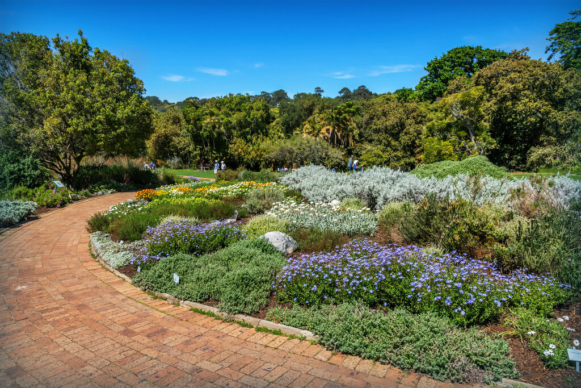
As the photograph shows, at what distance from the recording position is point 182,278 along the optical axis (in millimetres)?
5090

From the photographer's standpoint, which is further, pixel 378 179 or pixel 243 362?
pixel 378 179

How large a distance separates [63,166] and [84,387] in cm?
1584

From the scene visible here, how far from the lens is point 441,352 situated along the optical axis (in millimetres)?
2951

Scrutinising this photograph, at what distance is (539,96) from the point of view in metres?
18.4

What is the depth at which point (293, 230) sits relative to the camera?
23.1 ft

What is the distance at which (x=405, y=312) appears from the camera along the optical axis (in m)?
3.57

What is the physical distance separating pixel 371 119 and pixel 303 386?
108ft

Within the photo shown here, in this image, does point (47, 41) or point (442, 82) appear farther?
point (442, 82)

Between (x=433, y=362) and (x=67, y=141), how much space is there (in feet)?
55.6

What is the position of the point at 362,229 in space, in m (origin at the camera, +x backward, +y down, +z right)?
(-6.54, 0.73, 1.50)

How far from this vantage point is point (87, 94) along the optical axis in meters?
14.9

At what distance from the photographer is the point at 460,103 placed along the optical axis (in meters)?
20.6

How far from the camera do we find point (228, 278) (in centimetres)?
473

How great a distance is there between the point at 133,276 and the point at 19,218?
705 cm

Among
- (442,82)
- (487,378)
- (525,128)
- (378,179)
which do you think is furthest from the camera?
(442,82)

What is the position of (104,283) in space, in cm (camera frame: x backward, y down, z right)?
(-550, 155, -324)

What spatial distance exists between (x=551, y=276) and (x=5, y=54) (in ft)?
67.7

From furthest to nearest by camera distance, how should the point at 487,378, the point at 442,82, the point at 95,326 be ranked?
the point at 442,82 → the point at 95,326 → the point at 487,378

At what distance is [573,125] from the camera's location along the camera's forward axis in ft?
30.8

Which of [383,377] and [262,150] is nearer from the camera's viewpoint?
[383,377]

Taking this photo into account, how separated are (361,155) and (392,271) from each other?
23711 mm

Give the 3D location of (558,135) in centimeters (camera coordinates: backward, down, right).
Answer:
(-1308, -242, 1110)
